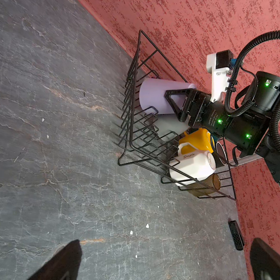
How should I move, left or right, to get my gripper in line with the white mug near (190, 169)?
right
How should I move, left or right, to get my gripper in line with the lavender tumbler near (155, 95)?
left
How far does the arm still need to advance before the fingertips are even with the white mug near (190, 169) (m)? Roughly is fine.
0.32
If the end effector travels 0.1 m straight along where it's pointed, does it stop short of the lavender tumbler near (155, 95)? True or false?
true
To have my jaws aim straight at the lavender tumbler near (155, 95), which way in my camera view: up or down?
up
